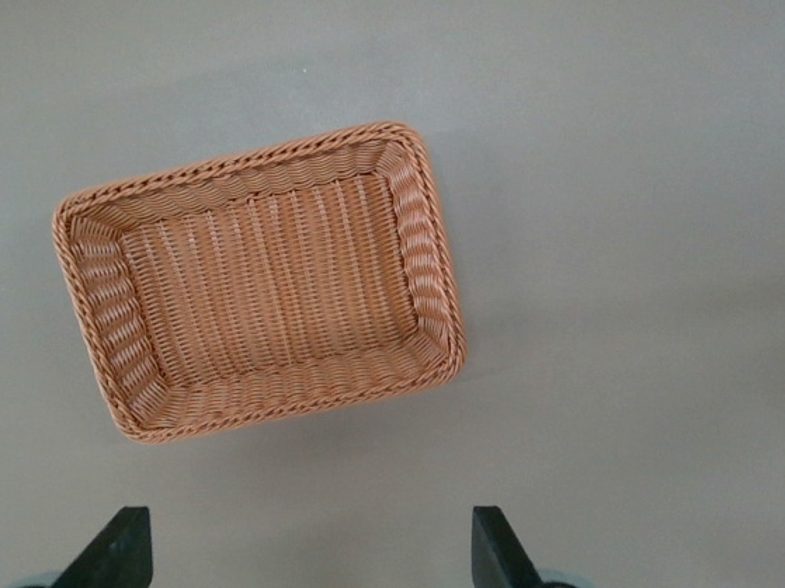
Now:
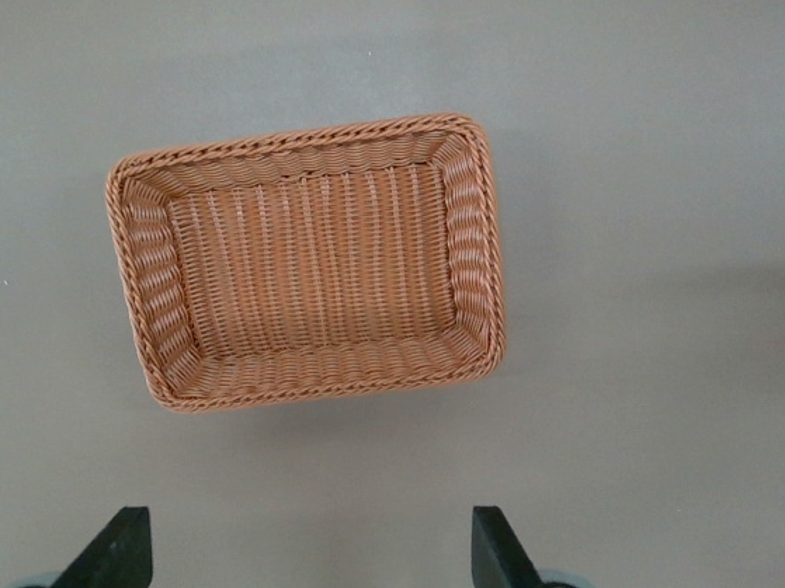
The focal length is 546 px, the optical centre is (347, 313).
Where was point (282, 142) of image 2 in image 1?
[221, 166]
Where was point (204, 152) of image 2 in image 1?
[145, 183]
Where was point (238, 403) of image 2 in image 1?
[204, 429]
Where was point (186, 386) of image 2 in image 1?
[153, 417]
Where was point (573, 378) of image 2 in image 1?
[545, 374]
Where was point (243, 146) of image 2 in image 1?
[183, 174]
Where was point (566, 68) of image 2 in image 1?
[502, 65]
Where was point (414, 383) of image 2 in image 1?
[378, 394]
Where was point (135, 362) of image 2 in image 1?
[100, 398]
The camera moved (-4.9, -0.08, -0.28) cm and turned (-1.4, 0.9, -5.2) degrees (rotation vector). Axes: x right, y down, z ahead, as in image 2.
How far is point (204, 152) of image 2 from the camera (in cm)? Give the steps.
In image 1: (145, 183)
Lens distortion: small
With the camera's turn undone = (145, 183) rotated by (1.4, -0.9, 5.2) degrees = (147, 150)
Parallax in x = 147 - 204 = -57 px
Pixels from centre = 147 - 347 = -200 px
Depth = (focal length * move right - pixels from centre * move ahead) / parallax = (546 * (-4.9) - (-200) * (-0.28)) / (-57) = (-2675.4 - 56) / (-57) = -2731.4 / (-57) = 47.9 cm
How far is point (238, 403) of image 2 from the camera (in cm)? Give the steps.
In image 1: (204, 429)
Lens distortion: small
With the camera's turn undone = (204, 429) rotated by (1.4, -0.9, 5.2) degrees = (186, 402)
Parallax in x = 186 - 238 = -52 px
Pixels from centre = 186 - 347 = -161 px
Depth = (focal length * move right - pixels from centre * move ahead) / parallax = (546 * (-4.9) - (-161) * (-0.28)) / (-52) = (-2675.4 - 45.08) / (-52) = -2720.48 / (-52) = 52.3 cm
